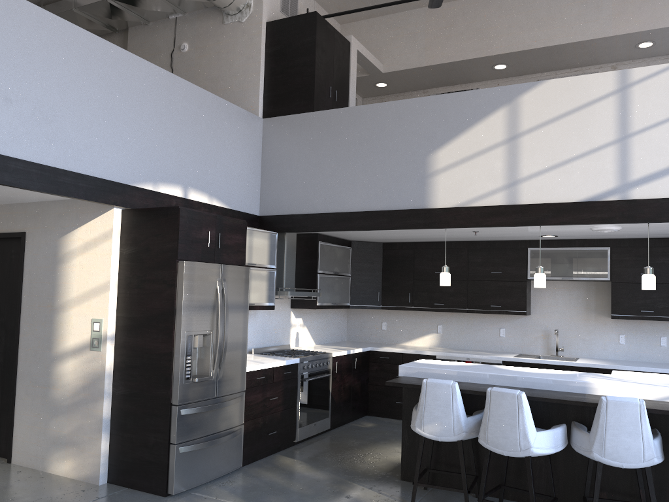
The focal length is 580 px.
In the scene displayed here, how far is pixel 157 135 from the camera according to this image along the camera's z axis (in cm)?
507

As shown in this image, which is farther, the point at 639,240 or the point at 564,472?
the point at 639,240

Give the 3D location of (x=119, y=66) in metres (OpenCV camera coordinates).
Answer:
(-1.75, -1.57, 4.70)

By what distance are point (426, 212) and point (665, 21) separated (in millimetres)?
3647

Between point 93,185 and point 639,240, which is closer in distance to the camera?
point 93,185

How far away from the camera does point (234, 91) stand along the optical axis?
669 centimetres

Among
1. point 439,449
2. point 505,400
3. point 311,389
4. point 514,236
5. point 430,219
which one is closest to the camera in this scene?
point 505,400

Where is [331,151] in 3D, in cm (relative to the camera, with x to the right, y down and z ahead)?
(-3, -114, 608)

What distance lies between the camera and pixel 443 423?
13.8ft

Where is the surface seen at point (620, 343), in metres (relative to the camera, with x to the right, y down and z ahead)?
(3.35, 0.98, 6.77)

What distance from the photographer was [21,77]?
3.94m

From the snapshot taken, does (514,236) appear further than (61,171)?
Yes

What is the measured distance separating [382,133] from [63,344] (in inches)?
139

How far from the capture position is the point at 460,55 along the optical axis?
7.47 metres

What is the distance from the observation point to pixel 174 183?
525 centimetres

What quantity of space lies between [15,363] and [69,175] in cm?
193

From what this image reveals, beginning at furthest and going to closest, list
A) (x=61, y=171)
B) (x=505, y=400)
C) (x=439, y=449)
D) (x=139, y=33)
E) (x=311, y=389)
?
(x=139, y=33) → (x=311, y=389) → (x=439, y=449) → (x=61, y=171) → (x=505, y=400)

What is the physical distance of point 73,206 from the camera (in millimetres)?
4891

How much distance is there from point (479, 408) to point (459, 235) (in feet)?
8.65

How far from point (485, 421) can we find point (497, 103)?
2905 mm

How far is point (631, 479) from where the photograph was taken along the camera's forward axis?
13.5 feet

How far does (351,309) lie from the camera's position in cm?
841

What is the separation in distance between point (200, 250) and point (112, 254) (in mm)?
705
